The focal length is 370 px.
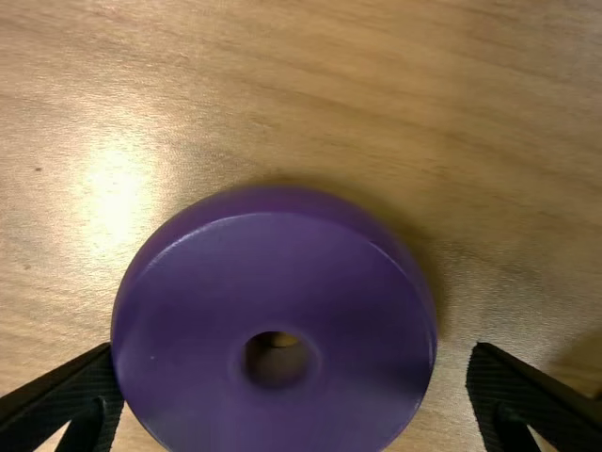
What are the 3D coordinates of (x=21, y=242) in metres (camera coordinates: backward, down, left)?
(-0.095, 0.004, 0.072)

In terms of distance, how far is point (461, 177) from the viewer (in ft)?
0.29

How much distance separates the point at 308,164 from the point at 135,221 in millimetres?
46

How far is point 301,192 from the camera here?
3.14 inches

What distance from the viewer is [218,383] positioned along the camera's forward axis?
83 millimetres

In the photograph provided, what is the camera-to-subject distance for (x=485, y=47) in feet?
0.27

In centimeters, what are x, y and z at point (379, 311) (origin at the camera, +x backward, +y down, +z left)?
(-7.8, 1.8, -1.8)

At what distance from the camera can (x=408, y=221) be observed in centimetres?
9.3

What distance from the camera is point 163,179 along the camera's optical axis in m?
0.09

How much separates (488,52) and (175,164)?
0.08 meters

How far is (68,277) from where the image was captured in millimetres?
98

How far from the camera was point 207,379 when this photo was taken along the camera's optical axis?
0.269 feet

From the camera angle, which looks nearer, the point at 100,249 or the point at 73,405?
the point at 73,405

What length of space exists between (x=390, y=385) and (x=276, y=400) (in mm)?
27

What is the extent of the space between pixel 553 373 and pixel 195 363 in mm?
103

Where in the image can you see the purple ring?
(198,378)
